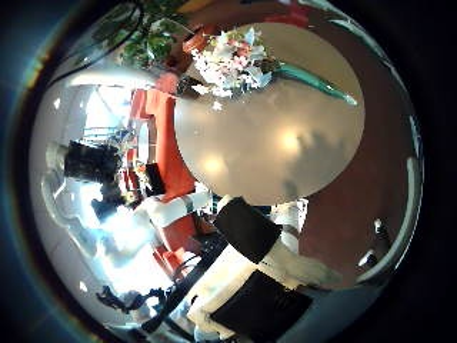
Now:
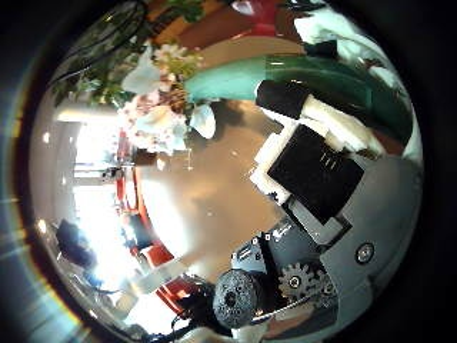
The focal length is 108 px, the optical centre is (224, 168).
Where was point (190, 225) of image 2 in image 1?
[236, 137]
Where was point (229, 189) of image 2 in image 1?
[277, 103]
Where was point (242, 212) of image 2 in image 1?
[285, 117]
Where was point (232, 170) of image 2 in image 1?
[280, 92]
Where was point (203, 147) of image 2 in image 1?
hidden
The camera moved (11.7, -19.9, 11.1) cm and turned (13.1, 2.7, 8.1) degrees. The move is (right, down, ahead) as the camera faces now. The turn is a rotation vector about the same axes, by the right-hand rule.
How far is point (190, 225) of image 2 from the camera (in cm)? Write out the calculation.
Match in image 1: (236, 137)
Lens distortion: too large to triangulate
Depth by eye ≈ 29.4 cm
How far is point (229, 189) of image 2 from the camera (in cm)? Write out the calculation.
Match in image 1: (277, 103)
Lens distortion: too large to triangulate
Depth by eye ≈ 22.5 cm
